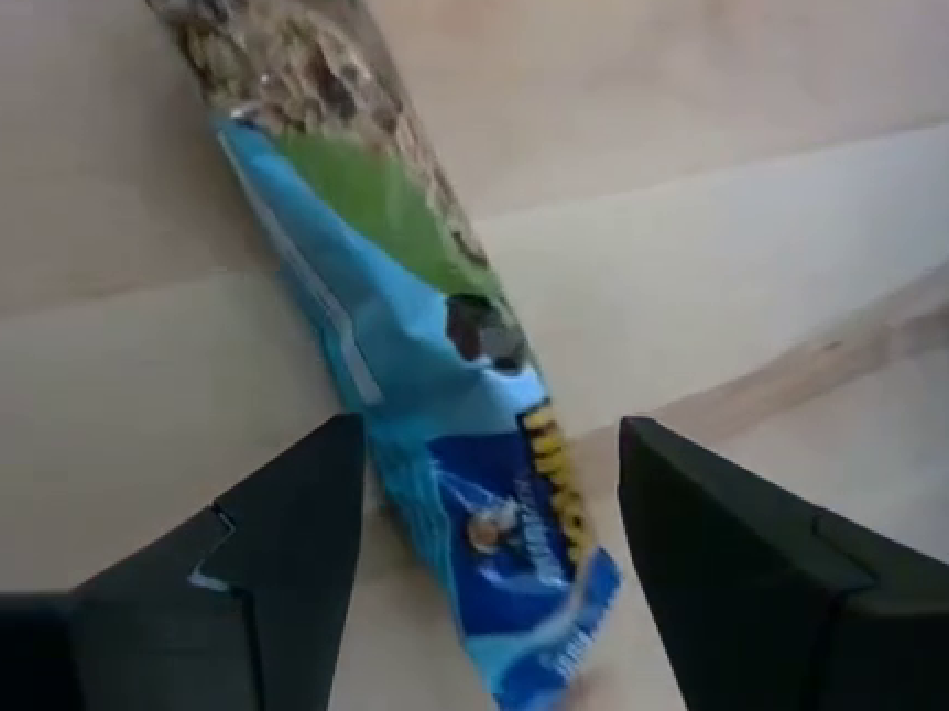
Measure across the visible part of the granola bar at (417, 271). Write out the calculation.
Actual size: about 2.8 cm
Edges: (311, 324), (477, 242)
Size in the image = sqrt((477 - 311)^2 + (324 - 242)^2) = 185 px
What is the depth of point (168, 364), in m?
0.107
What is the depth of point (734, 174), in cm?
15.2
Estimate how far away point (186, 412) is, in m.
0.108
